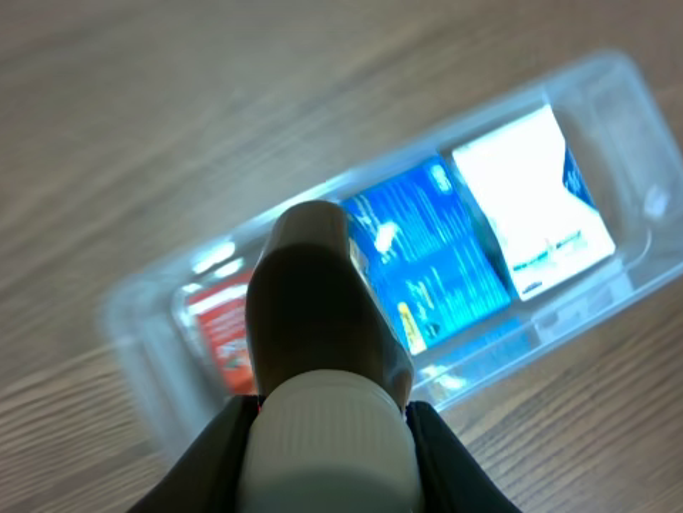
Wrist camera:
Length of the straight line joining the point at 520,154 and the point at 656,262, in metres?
Close to 0.164 m.
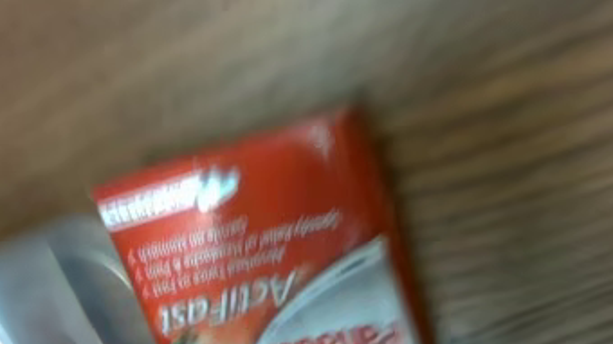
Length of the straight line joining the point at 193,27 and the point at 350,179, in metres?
Close to 0.065 m.
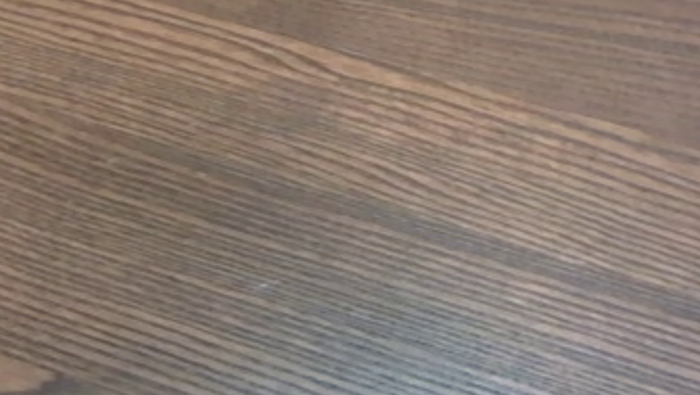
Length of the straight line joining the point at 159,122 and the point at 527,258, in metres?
Close to 0.140 m.
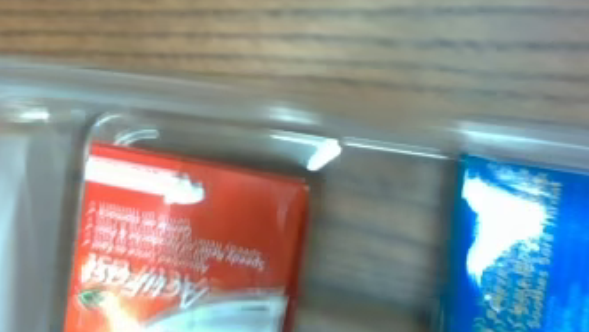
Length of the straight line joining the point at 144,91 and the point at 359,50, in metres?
Close to 0.077 m.
